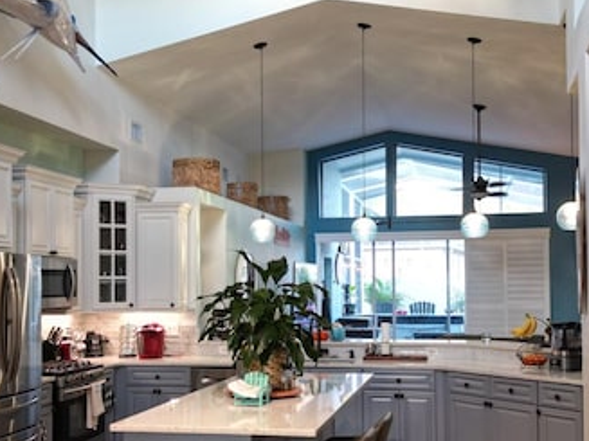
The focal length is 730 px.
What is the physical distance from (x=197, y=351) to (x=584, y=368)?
370 centimetres

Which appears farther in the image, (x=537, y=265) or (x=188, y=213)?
(x=537, y=265)

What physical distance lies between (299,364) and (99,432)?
2721 mm

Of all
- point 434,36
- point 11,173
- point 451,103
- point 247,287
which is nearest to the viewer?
point 247,287

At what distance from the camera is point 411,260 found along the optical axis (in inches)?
453

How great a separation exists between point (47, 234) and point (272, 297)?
2867 millimetres

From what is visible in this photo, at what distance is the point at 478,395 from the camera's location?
5.54 meters

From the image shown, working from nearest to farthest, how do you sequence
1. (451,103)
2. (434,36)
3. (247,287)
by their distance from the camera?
(247,287), (434,36), (451,103)

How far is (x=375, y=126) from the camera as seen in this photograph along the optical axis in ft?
36.5

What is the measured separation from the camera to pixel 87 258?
6.62 metres

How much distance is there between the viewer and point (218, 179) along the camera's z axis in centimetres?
783

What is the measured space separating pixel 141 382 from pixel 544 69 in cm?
473

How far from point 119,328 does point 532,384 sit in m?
3.86

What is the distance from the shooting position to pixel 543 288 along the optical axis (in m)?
10.5

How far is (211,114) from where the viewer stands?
350 inches

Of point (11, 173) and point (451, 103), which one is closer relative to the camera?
point (11, 173)

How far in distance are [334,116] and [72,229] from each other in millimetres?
4705

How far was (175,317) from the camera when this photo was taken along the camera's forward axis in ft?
23.3

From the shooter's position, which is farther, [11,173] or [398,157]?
[398,157]

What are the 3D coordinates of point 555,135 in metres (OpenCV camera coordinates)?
(3.39, -1.09, 9.61)

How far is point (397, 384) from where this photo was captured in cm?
585

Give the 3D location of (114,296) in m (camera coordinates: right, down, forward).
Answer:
(-1.68, 0.71, 6.79)

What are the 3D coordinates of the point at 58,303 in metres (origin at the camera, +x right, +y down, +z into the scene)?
(-1.95, 0.69, 6.01)
